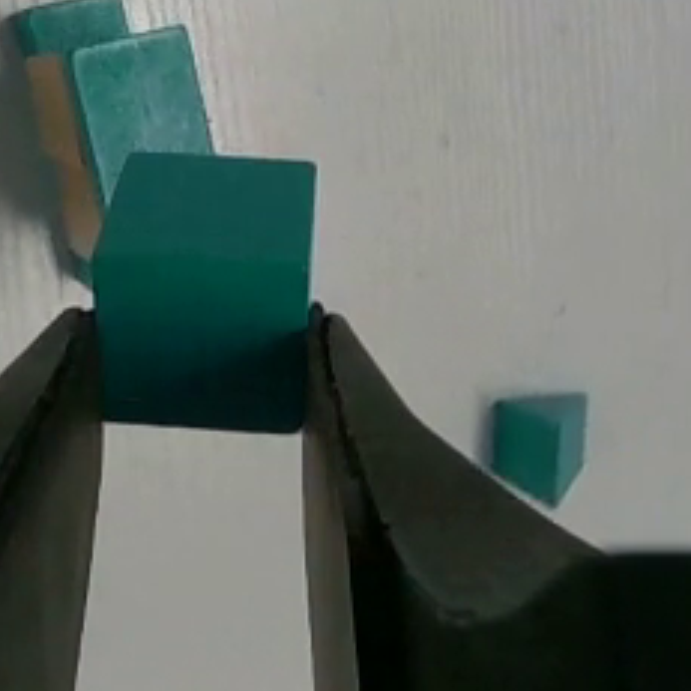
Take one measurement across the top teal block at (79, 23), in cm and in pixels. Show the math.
Physical size ≈ 2.8 cm
Endpoints: (16, 37), (124, 14)
Size in pixels = √((124 − 16)² + (37 − 14)²) = 110 px
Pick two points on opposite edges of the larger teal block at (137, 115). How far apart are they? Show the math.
Physical size ≈ 2.5 cm
Endpoints: (82, 129), (201, 99)
Size in pixels = √((201 − 82)² + (129 − 99)²) = 123 px
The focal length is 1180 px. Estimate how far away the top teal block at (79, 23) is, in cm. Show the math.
Distance = focal length × physical size ÷ size in pixels = 1180 × 2.8 ÷ 110 = 30.0 cm
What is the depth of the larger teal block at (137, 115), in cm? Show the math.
Distance = focal length × physical size ÷ size in pixels = 1180 × 2.5 ÷ 123 = 24.0 cm
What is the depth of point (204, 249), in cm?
14.3
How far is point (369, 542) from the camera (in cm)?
7.9
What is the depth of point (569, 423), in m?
0.359
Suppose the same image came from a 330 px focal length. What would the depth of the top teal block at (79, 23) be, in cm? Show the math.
Distance = focal length × physical size ÷ size in pixels = 330 × 2.8 ÷ 110 = 8.4 cm
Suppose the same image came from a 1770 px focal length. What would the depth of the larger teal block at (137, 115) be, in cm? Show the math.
Distance = focal length × physical size ÷ size in pixels = 1770 × 2.5 ÷ 123 = 36.0 cm
